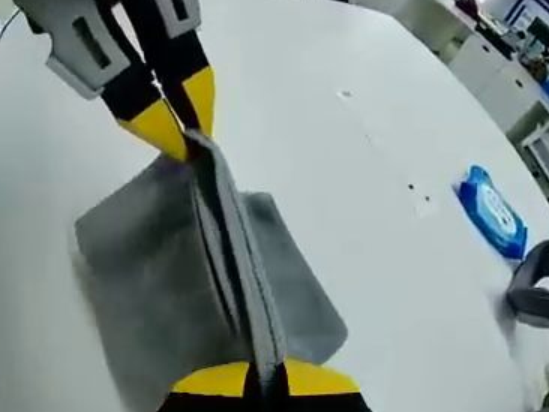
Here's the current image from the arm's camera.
Q1. Checking: how far is the spot at [65, 337] from my camera right now?
A1. 20.6 centimetres

Q2. Estimate the camera's range to the spot at [338, 348].
A2. 27.6 centimetres

Q3. Is the spot at [27, 238] or the spot at [150, 77] the nearer one?
A3. the spot at [150, 77]

Q4. Compute the depth difference, the spot at [117, 298] minus the spot at [185, 93].
A4. 8.4 centimetres

Q5. Taking depth into account, what's the distance between the spot at [338, 348] and the spot at [185, 93]?
A5. 25.3 centimetres

Q6. Less than 100 centimetres between the lens and the spot at [404, 183]?
A6. yes

